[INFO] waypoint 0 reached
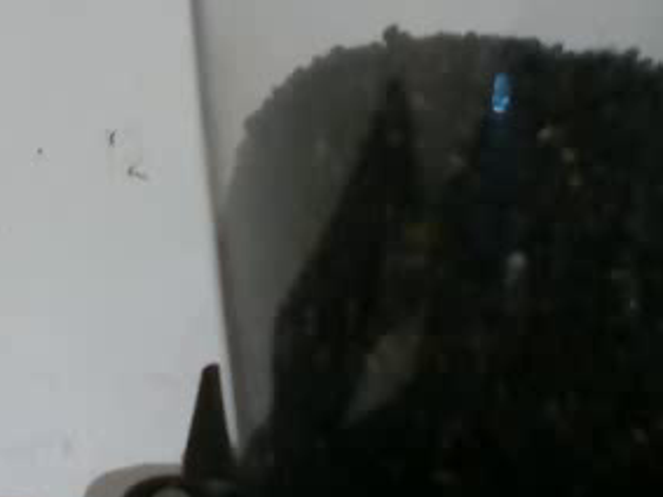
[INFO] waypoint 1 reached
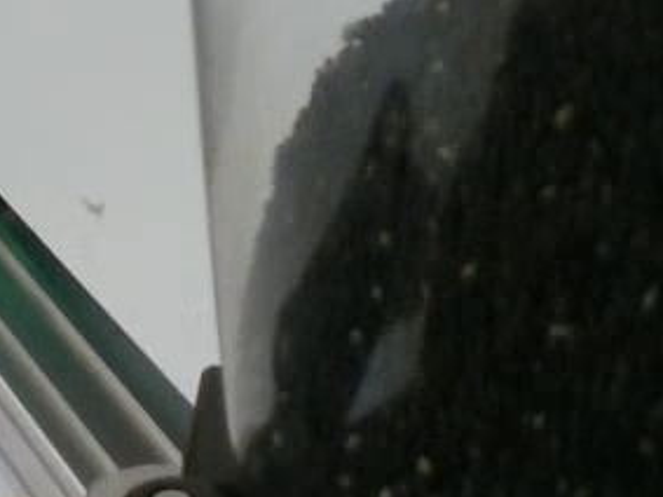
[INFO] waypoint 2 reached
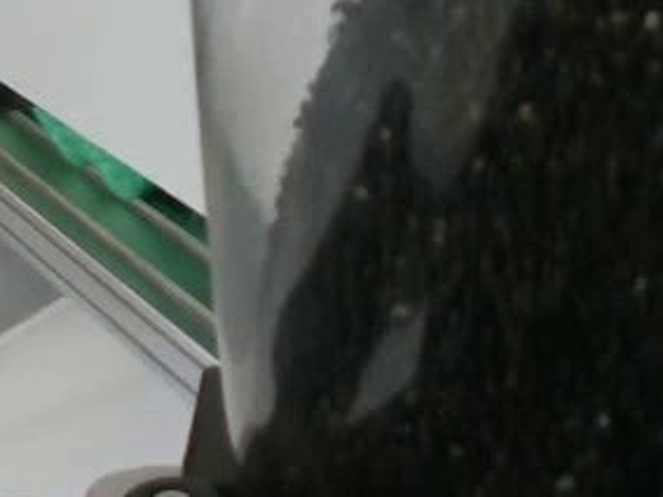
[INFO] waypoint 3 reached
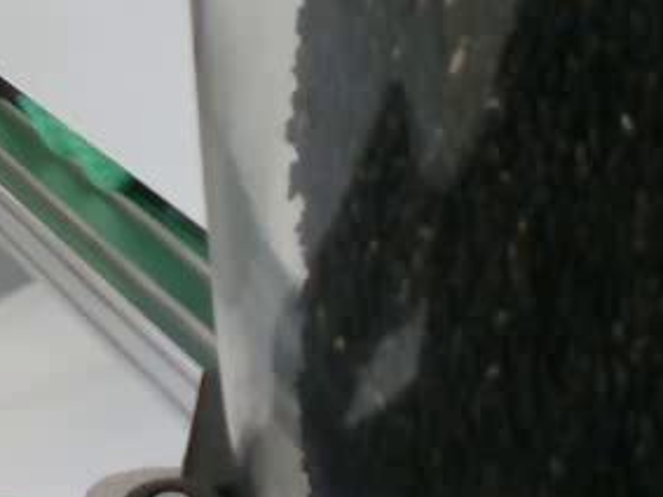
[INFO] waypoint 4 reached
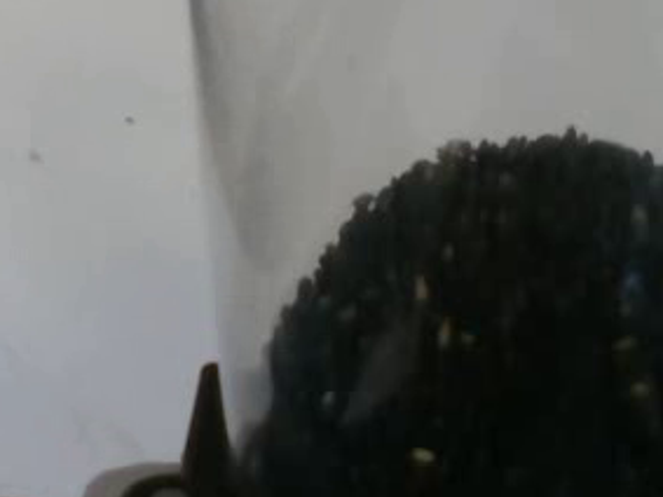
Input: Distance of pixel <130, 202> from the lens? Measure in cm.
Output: The distance from the camera to pixel <130, 202> is 36.3 centimeters.
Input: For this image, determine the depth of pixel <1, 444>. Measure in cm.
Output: Pixel <1, 444> appears at a camera distance of 31.0 centimeters.
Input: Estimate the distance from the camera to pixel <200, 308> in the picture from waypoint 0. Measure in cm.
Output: The camera's distance to pixel <200, 308> in the picture from waypoint 0 comes out to 36.9 centimeters.
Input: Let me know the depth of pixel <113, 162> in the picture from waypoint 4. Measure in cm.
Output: From where the picture was taken, pixel <113, 162> in the picture from waypoint 4 is about 37.3 centimeters away.
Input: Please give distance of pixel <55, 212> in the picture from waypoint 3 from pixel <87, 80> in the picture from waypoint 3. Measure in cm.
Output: The actual distance between pixel <55, 212> in the picture from waypoint 3 and pixel <87, 80> in the picture from waypoint 3 is close to 24.3 centimeters.
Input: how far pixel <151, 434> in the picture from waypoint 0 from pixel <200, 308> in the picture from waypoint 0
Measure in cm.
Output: The distance separating pixel <151, 434> in the picture from waypoint 0 and pixel <200, 308> in the picture from waypoint 0 is roughly 3.6 centimeters.
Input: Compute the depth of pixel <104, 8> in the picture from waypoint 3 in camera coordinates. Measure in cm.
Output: The image puts pixel <104, 8> in the picture from waypoint 3 at a depth of 54.6 centimeters.
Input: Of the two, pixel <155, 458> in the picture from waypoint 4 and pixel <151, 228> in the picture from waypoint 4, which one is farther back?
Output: Ranking pixel <155, 458> in the picture from waypoint 4 and pixel <151, 228> in the picture from waypoint 4 by depth, the farther comes out as pixel <151, 228> in the picture from waypoint 4.
